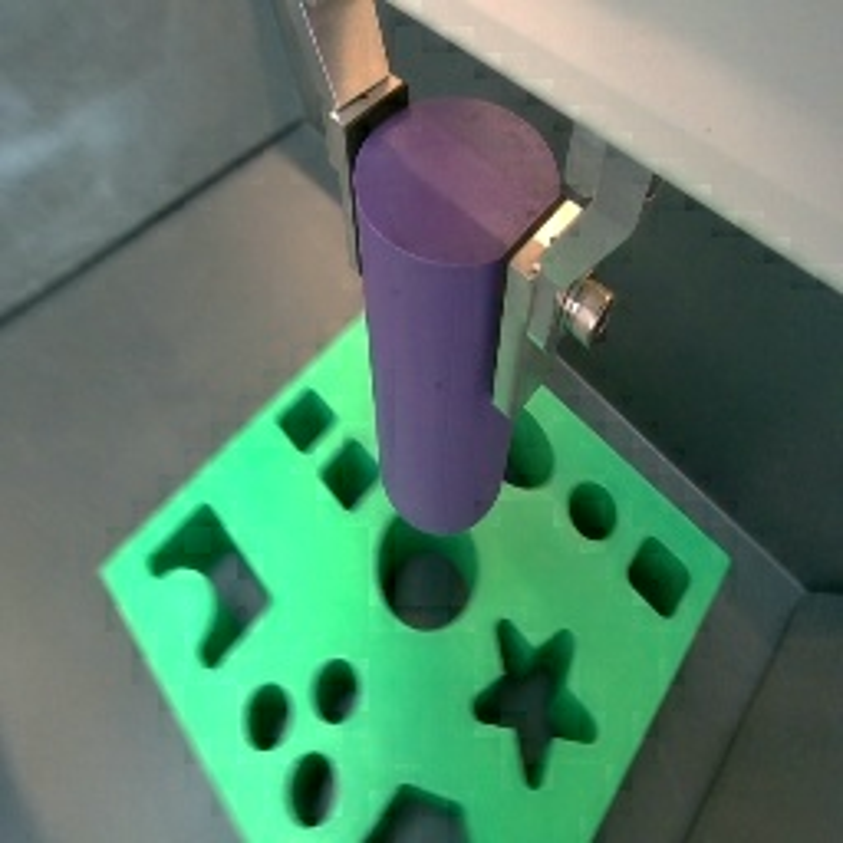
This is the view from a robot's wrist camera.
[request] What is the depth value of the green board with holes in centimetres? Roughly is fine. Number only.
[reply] 25
